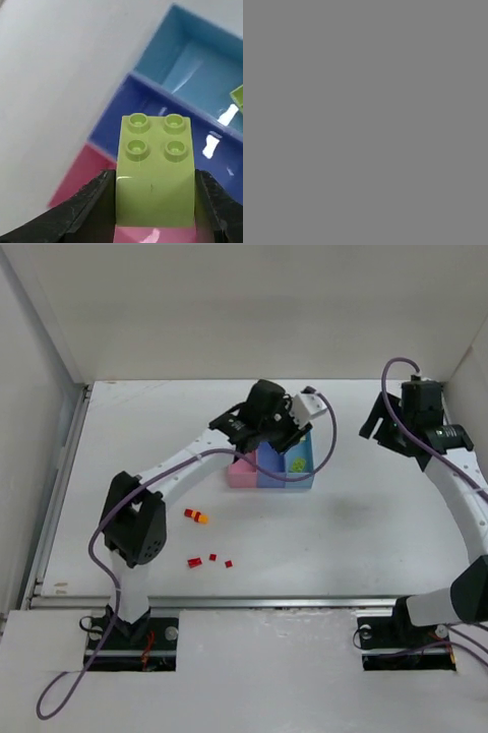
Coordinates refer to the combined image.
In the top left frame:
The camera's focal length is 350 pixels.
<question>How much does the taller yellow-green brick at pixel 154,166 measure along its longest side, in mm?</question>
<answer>close to 50 mm</answer>
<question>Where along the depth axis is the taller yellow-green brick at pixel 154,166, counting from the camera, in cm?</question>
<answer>I'd estimate 14.2 cm.</answer>
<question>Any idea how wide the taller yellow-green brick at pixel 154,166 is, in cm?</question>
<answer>Looks like 3.1 cm.</answer>
